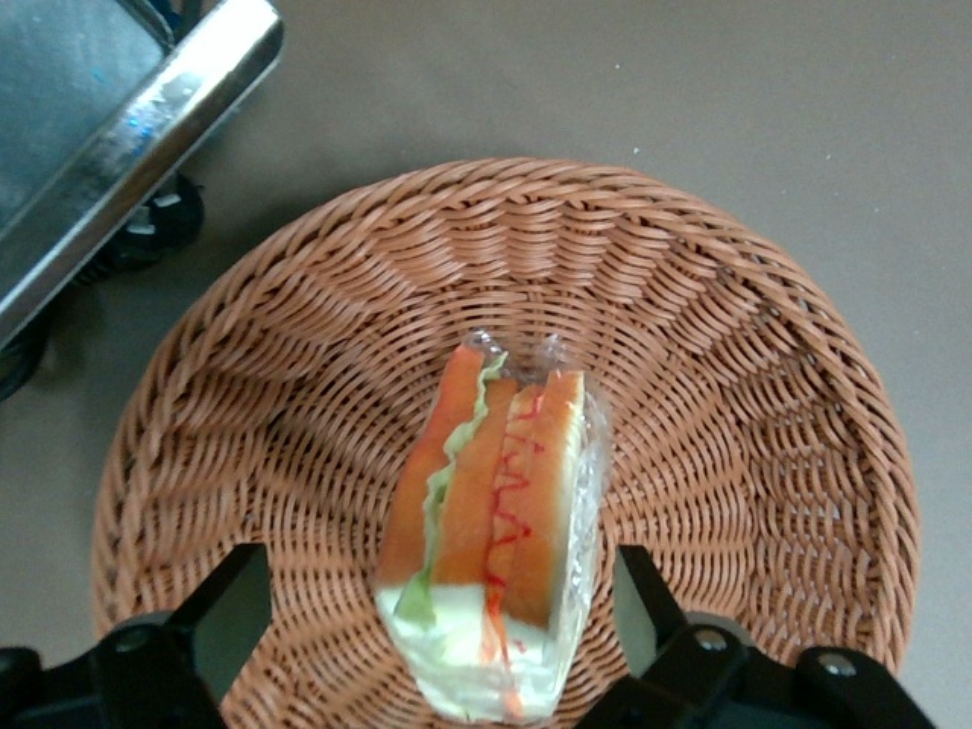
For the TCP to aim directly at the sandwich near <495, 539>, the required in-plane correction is 1.3 centimeters to the right and 1.7 centimeters up.
